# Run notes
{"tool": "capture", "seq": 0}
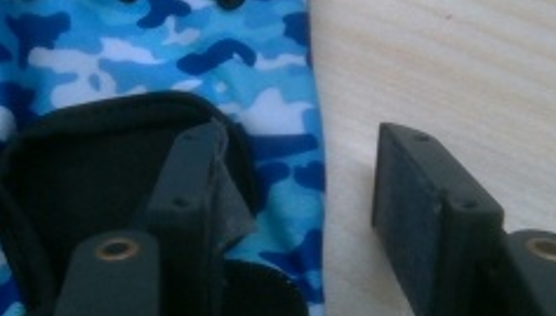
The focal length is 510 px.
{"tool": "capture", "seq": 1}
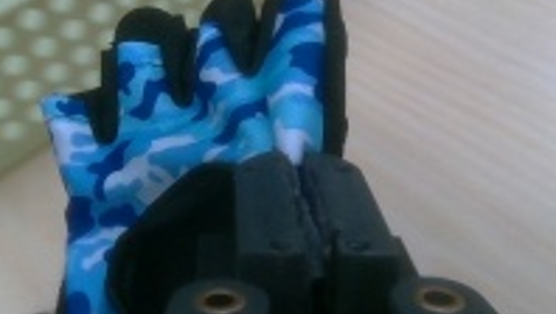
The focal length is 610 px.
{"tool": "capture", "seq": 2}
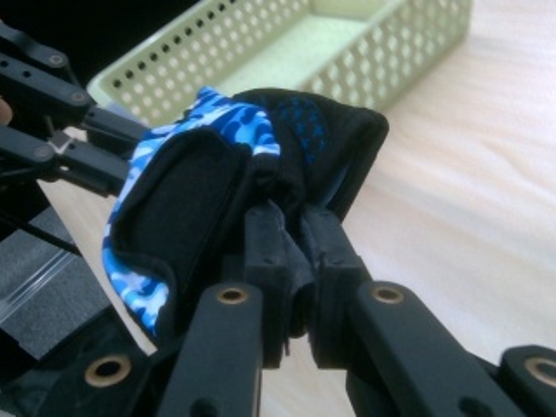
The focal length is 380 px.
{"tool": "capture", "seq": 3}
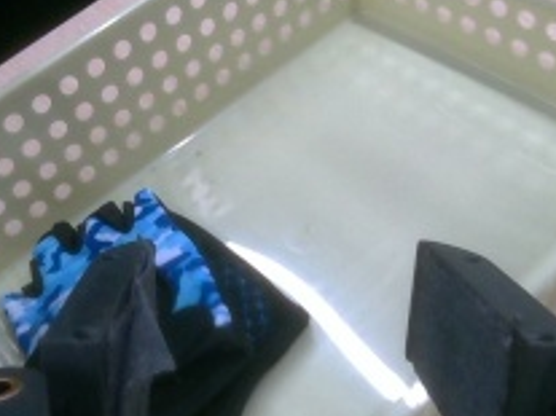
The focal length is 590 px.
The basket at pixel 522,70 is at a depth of 30.2 cm.
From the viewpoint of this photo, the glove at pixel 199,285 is 23.5 cm away.
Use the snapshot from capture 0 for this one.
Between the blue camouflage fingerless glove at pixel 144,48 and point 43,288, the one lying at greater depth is the blue camouflage fingerless glove at pixel 144,48.
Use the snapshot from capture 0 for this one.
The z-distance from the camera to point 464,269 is 7.3 cm.
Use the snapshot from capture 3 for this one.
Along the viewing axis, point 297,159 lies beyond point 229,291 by 6.8 cm.
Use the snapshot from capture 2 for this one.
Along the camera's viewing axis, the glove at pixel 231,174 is 9.6 cm out.
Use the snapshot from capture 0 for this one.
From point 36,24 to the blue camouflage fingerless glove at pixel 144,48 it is 2.7 cm.
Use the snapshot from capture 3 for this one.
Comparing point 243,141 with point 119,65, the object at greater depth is point 243,141.
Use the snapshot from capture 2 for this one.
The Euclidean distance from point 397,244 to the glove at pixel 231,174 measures 17.1 cm.
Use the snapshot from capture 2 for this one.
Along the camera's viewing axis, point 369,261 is 23.9 cm out.
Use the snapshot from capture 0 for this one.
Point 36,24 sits 11.8 cm from the camera.
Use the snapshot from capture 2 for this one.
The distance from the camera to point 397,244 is 24.1 cm.
